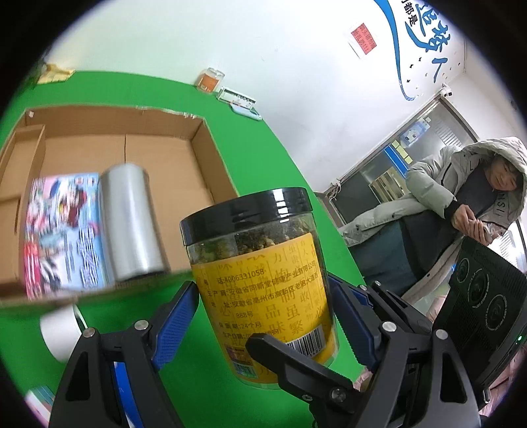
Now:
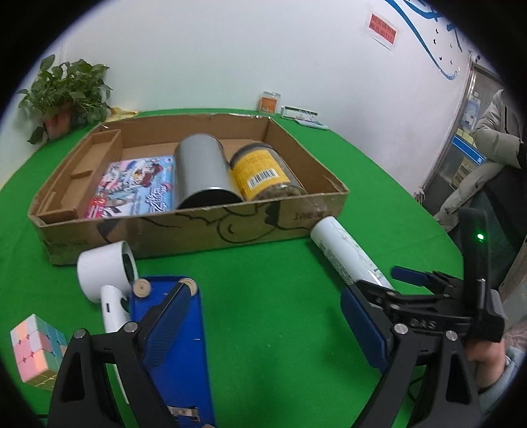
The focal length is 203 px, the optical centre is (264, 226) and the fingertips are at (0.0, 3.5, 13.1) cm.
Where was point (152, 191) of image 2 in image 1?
[80, 235]
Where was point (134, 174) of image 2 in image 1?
[59, 206]
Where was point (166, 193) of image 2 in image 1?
[95, 239]
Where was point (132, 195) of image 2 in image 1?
[62, 240]
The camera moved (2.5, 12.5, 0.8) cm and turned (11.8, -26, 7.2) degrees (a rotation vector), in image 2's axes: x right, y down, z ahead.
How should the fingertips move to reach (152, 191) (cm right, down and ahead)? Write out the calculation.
Same point in image 1: (80, 235)
Lens distortion: too large to triangulate
Depth: about 23.8 cm
Right of the camera: about -14.9 cm
Down from the camera: about -4.7 cm
From the fingertips = (right, down, depth) - fingertips = (-14.9, -4.7, 23.8) - (0.0, 3.5, 13.1) = (-14.9, -8.2, 10.7) cm
Would the fingertips close on that exact spot? no
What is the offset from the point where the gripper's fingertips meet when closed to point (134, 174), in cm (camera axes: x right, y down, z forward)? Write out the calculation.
Same point in image 1: (59, 206)
Lens distortion: too large to triangulate
Depth: about 25.4 cm
Right of the camera: about -19.6 cm
Down from the camera: about -7.9 cm
From the fingertips = (right, down, depth) - fingertips = (-19.6, -7.9, 25.4) - (0.0, 3.5, 13.1) = (-19.6, -11.4, 12.3) cm
Would the fingertips close on that exact spot? no
